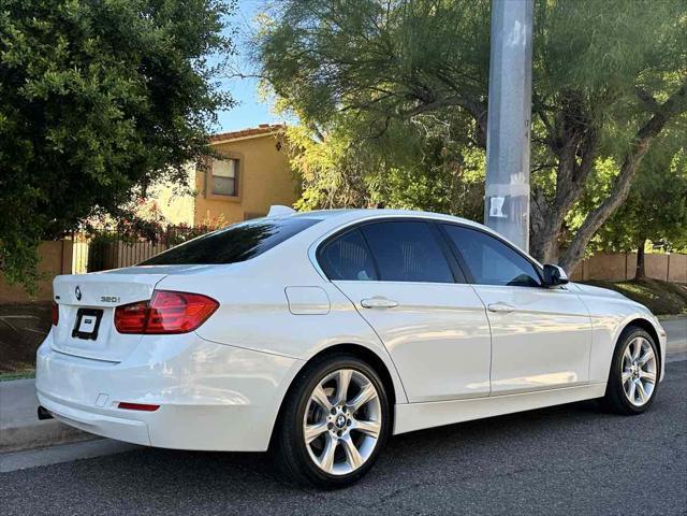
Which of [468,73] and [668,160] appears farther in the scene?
[668,160]

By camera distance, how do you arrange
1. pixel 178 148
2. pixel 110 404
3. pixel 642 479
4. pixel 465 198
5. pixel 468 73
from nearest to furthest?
pixel 110 404 → pixel 642 479 → pixel 178 148 → pixel 468 73 → pixel 465 198

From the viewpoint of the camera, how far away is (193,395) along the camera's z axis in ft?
11.8

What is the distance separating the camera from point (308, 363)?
13.0ft

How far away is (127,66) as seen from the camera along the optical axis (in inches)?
283

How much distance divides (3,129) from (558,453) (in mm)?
5706

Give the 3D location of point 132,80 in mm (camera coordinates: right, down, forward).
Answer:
(-2158, -1818, 7059)

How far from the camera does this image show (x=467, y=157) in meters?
15.5

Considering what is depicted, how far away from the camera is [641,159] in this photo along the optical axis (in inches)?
493

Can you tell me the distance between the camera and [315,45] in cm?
1073

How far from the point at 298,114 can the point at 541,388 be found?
28.4 feet

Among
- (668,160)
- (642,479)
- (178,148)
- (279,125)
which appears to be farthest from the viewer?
(279,125)

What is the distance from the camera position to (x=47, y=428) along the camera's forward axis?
5035 millimetres

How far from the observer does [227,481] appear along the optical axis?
167 inches

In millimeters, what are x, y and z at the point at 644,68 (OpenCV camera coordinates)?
(4092, -2575, 9375)

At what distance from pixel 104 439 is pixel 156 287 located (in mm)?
2034

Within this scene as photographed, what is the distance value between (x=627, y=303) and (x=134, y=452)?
4312mm

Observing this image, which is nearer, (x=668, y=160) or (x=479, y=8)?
(x=479, y=8)

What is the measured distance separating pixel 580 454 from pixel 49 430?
3.85 m

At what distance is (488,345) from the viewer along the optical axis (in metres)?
4.80

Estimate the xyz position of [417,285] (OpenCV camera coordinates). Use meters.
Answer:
(0.49, 0.18, 4.56)

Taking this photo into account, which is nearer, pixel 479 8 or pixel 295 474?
pixel 295 474

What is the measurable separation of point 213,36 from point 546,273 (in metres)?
5.08
